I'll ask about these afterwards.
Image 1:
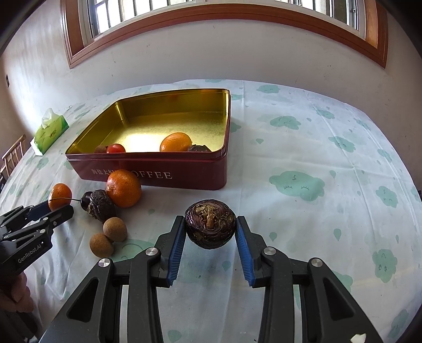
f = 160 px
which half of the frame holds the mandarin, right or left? left
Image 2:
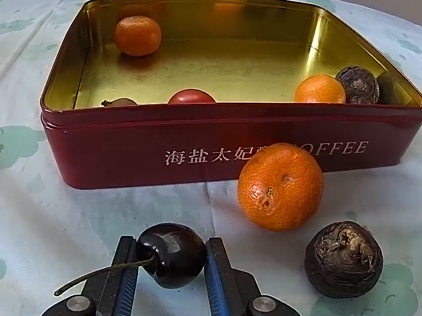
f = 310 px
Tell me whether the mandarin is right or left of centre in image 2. right
